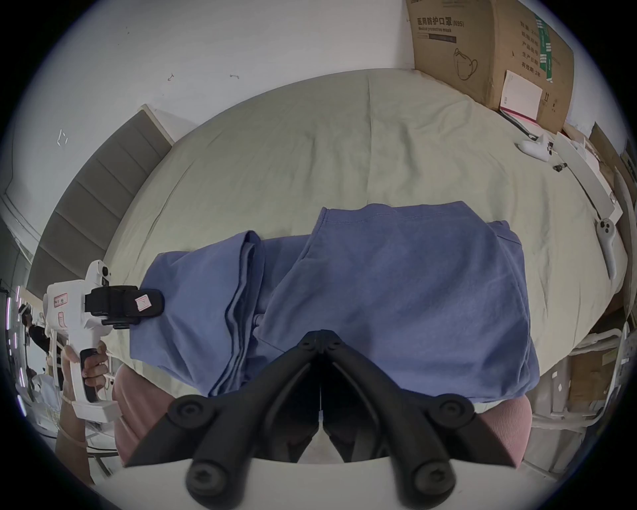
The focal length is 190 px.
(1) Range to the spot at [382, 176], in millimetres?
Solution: 217
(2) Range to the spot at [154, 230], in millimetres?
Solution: 325
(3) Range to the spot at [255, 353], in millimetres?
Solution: 160
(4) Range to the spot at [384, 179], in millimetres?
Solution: 215
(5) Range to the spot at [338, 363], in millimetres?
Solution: 73
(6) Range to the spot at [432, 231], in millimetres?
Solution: 152
